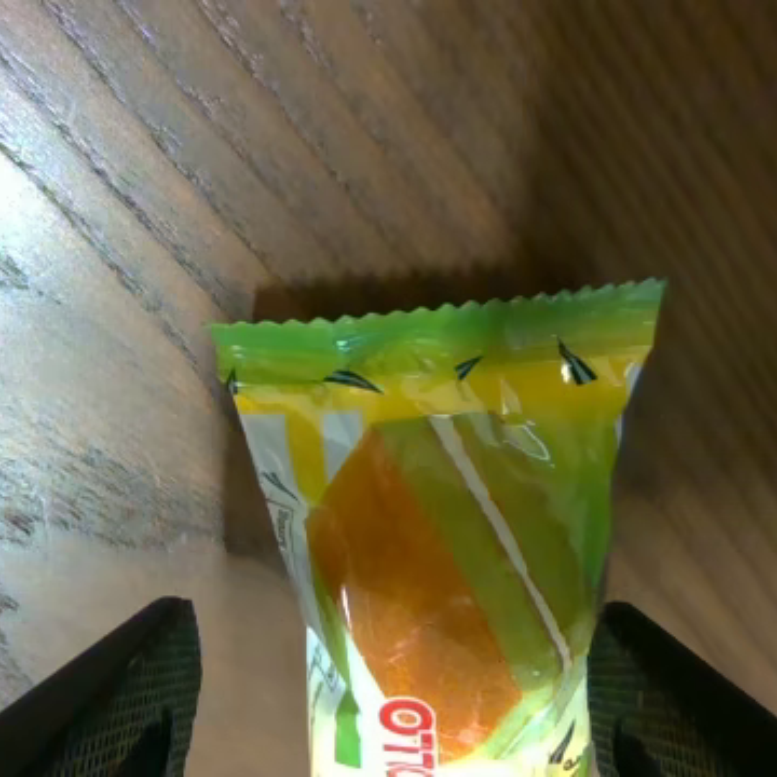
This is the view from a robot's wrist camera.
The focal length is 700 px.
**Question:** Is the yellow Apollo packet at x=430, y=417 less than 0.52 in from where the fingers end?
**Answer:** No

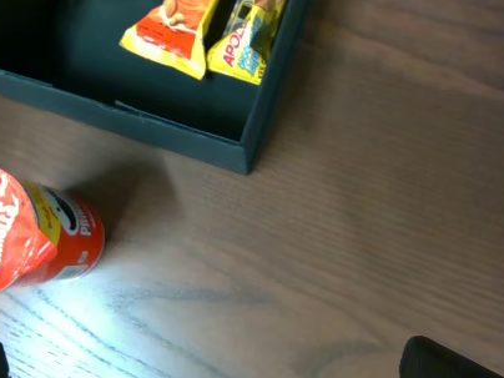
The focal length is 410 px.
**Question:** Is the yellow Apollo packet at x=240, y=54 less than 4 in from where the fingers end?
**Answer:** No

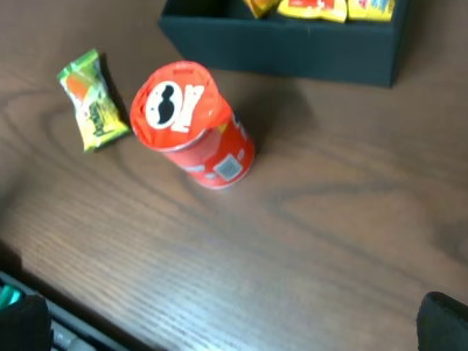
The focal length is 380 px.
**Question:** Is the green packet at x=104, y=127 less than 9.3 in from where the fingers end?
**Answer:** No

